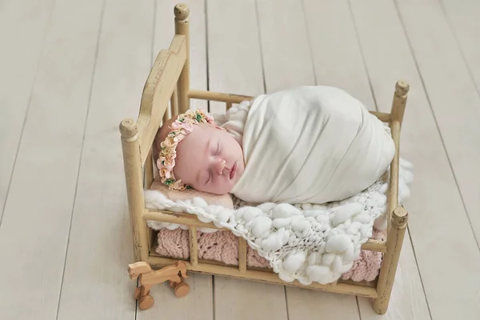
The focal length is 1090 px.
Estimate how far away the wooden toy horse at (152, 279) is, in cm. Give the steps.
Edges: (129, 275), (187, 275)
Actual size ≈ 8.6 cm
Size in the image = 187 - 129 = 58 px
Depth = focal length * actual size / size in the image = 1090 * 8.6 / 58 = 161.6 cm
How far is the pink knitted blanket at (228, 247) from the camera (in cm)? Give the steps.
Edges: (157, 253), (381, 256)
Actual size ≈ 32.6 cm
Size in the image = sqrt((381 - 157)^2 + (256 - 253)^2) = 224 px
Depth = focal length * actual size / size in the image = 1090 * 32.6 / 224 = 158.6 cm
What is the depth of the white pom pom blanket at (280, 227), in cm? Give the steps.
Edges: (146, 207), (385, 205)
Actual size ≈ 33.5 cm
Size in the image = sqrt((385 - 146)^2 + (207 - 205)^2) = 239 px
Depth = focal length * actual size / size in the image = 1090 * 33.5 / 239 = 152.8 cm
